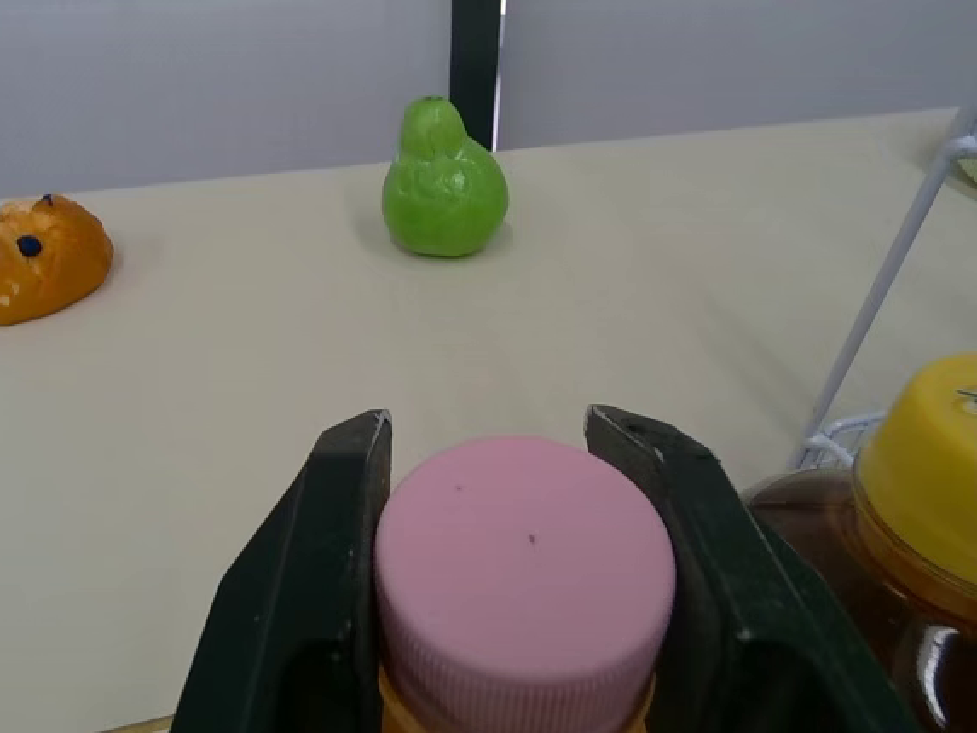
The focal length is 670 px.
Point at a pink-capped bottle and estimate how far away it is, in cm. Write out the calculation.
Pixel: (524, 578)
Endpoints: (375, 559), (661, 643)
Span in pixels = sqrt((661 - 375)^2 + (643 - 559)^2) = 298 px
Actual span ≈ 2.8 cm
Depth = focal length * actual span / span in pixels = 670 * 2.8 / 298 = 6.3 cm
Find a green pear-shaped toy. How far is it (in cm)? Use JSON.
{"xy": [445, 186], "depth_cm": 37.6}
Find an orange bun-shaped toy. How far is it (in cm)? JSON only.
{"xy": [23, 258], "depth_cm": 33.9}
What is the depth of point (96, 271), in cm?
37.0
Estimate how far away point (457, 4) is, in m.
0.59
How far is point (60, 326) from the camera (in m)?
0.35
